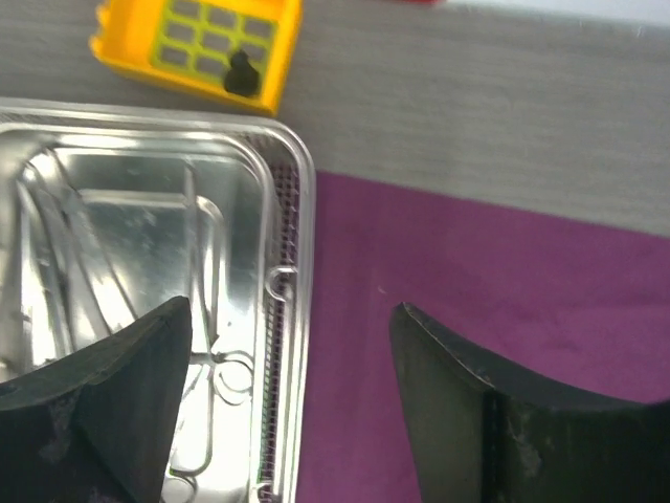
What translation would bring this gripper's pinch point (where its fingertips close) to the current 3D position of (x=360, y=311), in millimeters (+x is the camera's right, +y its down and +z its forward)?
(31, 17, 132)

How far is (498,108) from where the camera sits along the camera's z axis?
0.920 ft

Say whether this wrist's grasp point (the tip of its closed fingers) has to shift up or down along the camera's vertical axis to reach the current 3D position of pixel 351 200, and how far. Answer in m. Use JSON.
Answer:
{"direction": "up", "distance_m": 0.051}

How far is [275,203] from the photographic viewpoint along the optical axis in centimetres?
26.4

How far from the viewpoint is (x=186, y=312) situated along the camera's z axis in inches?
5.63

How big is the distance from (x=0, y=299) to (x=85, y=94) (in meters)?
0.132

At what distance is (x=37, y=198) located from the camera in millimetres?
253

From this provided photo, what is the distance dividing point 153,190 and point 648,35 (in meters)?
0.309

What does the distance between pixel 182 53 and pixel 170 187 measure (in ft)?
0.258

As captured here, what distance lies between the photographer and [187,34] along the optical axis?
260 millimetres

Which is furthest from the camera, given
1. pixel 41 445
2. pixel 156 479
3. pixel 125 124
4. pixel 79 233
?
pixel 79 233

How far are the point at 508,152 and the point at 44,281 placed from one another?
291 mm

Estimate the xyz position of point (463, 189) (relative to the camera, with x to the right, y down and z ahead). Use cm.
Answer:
(7.7, -3.8, 28.2)

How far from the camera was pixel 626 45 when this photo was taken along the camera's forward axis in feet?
0.931

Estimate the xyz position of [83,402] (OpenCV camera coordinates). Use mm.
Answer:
(-42, 25, 72)

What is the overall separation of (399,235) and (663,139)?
0.170m

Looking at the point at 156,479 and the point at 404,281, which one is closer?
the point at 156,479

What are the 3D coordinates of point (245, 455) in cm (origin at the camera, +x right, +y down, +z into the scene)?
(-5.6, 12.8, 27.8)

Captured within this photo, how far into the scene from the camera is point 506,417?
0.232ft

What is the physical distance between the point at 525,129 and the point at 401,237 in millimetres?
98

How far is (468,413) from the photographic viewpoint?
8.5 centimetres

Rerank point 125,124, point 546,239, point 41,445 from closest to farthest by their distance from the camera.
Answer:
point 41,445, point 125,124, point 546,239

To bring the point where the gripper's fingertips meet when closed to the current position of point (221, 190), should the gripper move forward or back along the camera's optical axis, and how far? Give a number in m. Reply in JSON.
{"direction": "forward", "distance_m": 0.119}

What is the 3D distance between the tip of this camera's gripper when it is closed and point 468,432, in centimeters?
7.6

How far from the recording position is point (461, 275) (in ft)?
0.939

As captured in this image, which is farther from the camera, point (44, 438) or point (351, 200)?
point (351, 200)
